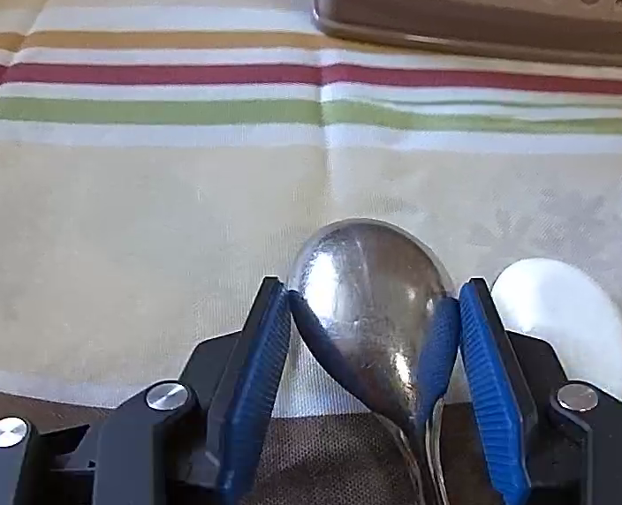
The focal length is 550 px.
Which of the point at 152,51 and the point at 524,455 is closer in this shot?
the point at 524,455

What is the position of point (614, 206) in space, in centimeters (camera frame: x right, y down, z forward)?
(10.7, -1.3, 17.1)

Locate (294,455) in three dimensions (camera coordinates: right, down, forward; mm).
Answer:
(-5, 50, 128)

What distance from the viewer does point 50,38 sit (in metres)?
0.203

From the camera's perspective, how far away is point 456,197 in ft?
0.559

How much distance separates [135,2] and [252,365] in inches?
7.65

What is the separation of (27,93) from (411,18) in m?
0.157

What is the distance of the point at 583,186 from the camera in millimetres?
175

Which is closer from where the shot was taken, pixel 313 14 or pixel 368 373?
pixel 368 373

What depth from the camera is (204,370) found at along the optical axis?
9.1 cm

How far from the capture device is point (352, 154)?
0.178m

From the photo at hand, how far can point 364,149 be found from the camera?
179mm

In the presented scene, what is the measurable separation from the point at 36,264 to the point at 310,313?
86 millimetres

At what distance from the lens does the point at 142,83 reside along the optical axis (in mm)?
191

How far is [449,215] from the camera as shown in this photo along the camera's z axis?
167mm

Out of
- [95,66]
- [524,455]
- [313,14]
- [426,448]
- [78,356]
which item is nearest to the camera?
[524,455]

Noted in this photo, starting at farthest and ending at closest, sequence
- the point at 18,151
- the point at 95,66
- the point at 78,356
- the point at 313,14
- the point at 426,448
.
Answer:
the point at 313,14 → the point at 95,66 → the point at 18,151 → the point at 78,356 → the point at 426,448

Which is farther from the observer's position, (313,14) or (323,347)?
(313,14)

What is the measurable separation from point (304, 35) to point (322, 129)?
0.176ft

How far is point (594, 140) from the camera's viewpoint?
7.39 inches

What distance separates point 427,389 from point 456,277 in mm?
52

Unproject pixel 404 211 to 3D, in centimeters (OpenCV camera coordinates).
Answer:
(2.9, -1.3, 16.7)
